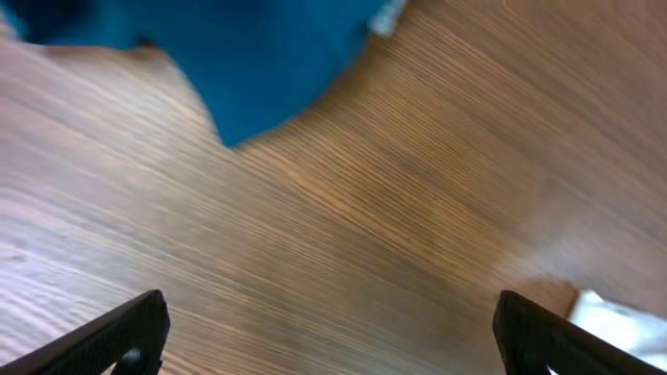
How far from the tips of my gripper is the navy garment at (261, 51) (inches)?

It measures 4.2 inches.

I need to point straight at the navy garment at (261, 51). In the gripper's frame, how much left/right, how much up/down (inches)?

It's 1.2 inches to the left and 2.4 inches up in the gripper's frame.

